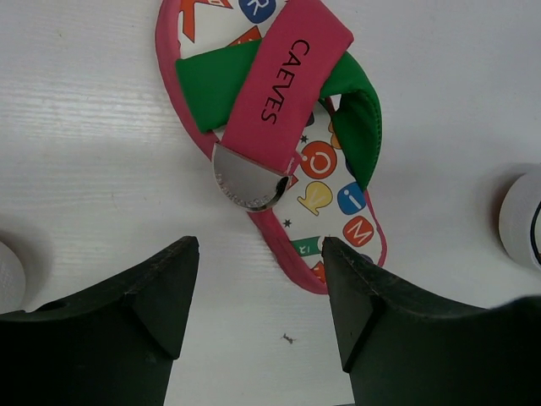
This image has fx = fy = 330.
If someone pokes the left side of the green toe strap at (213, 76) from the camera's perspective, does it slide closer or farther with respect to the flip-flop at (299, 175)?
Closer

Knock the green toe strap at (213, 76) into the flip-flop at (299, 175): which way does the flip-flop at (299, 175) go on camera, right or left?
Right

